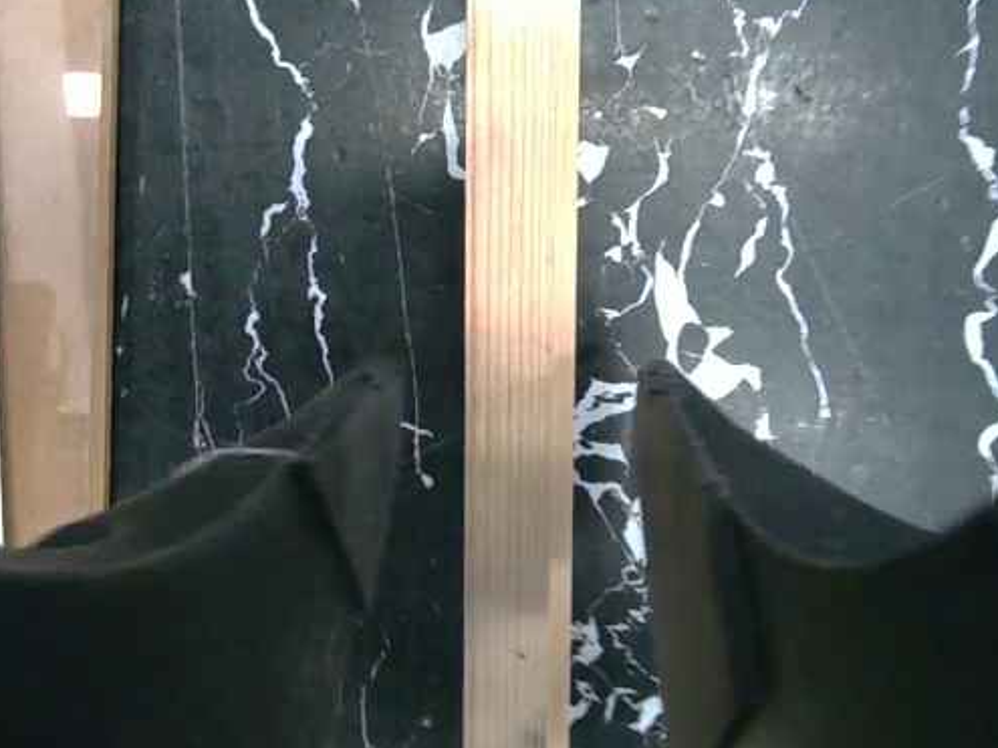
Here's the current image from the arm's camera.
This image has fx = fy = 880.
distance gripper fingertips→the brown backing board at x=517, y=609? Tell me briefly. roughly 1.8 inches
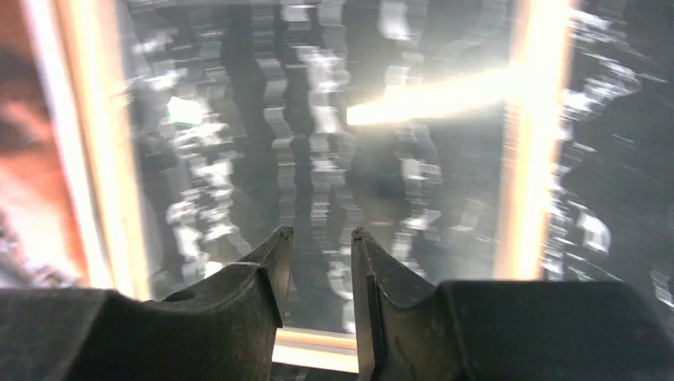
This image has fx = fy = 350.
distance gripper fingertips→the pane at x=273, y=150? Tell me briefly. roughly 5.2 inches
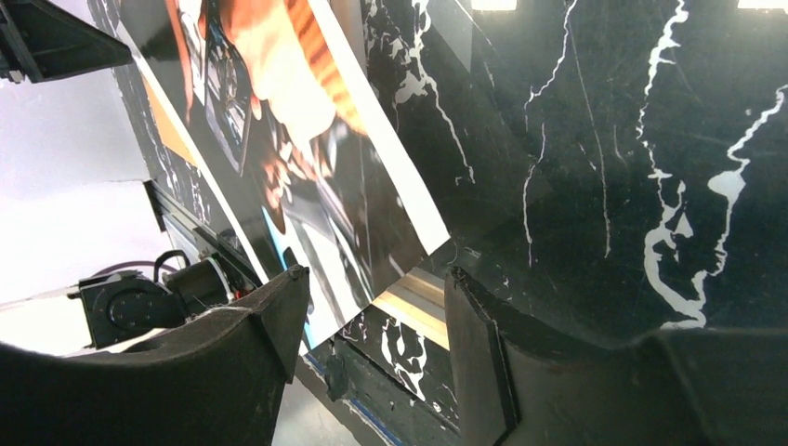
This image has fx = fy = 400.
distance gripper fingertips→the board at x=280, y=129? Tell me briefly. roughly 5.4 inches
